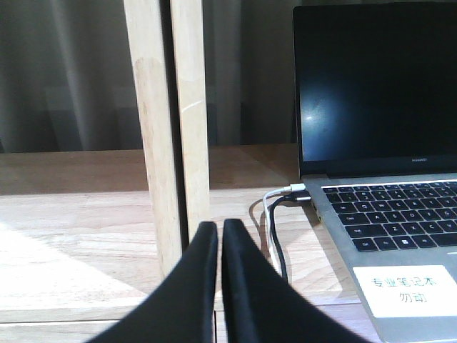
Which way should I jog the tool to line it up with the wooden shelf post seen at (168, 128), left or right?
left
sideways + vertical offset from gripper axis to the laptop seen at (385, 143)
right by 21.5 cm / down by 7.8 cm
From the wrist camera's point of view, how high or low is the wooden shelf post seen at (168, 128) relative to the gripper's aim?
up by 0.4 cm
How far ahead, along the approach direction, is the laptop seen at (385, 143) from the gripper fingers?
32.3 cm
